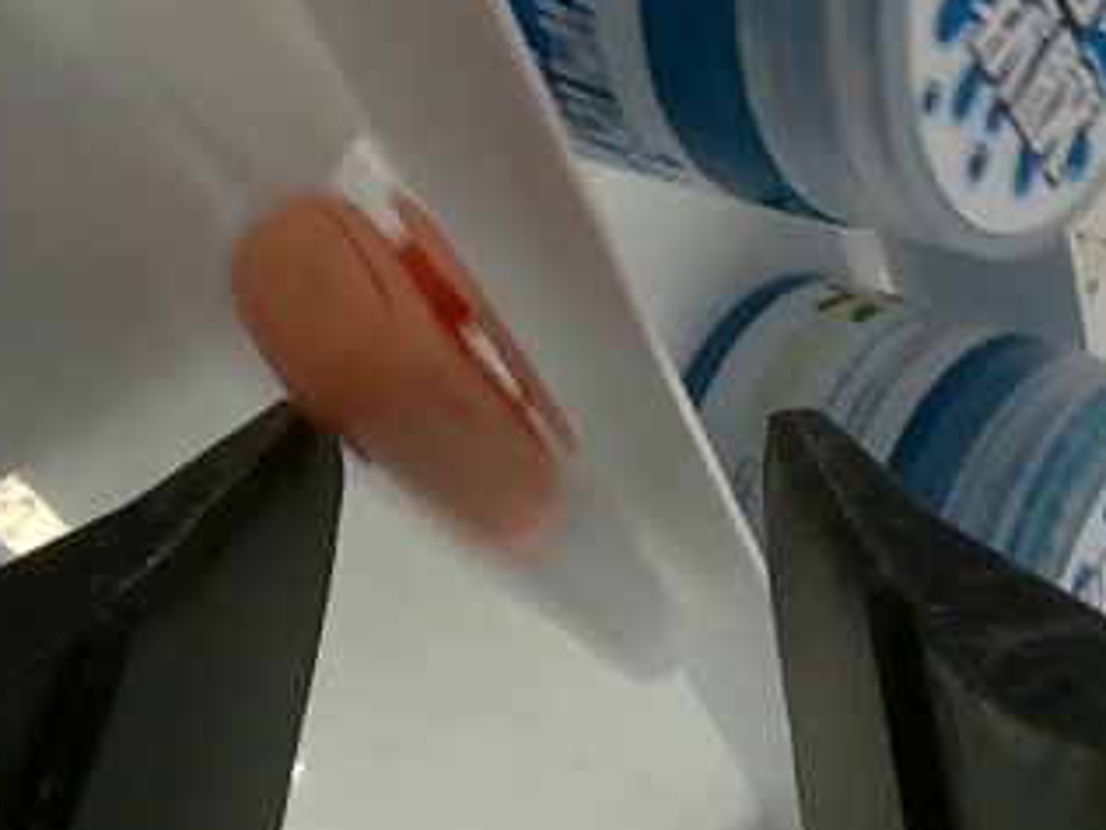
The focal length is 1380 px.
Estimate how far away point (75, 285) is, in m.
0.146
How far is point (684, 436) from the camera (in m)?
0.171
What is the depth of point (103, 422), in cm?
15.1
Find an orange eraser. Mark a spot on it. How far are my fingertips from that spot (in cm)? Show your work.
Where the fingertips would meet: pixel (547, 434), depth ≈ 14.9 cm
Orange eraser: pixel (397, 376), depth ≈ 13.0 cm
Forward = object depth - fingertip depth = 13.0 - 14.9 = -1.9 cm
Right of the fingertips ≈ -1.3 cm
Down from the fingertips ≈ -0.8 cm
Straight-line distance = √(forward² + right² + down²) = √((-1.9)² + (-1.3)² + (-0.8)²) = 2.4 cm
